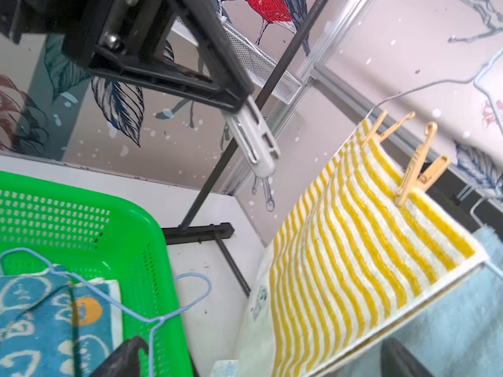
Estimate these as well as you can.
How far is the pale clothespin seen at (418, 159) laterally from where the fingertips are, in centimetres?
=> Should be 14.2 centimetres right.
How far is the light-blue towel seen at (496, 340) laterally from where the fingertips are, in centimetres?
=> Should be 23.7 centimetres right.
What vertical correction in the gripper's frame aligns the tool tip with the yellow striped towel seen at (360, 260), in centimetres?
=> It's 10.6 centimetres down.
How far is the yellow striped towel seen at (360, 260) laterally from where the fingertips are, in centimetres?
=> Should be 9.8 centimetres right.
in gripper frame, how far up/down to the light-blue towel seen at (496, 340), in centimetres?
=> You'd move 17.5 centimetres down.
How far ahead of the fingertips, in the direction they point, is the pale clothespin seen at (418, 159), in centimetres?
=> 18.8 centimetres.
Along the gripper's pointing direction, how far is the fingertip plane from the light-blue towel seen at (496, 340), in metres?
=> Around 0.139 metres to go.
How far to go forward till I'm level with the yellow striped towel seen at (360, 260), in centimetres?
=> Roughly 17.0 centimetres.
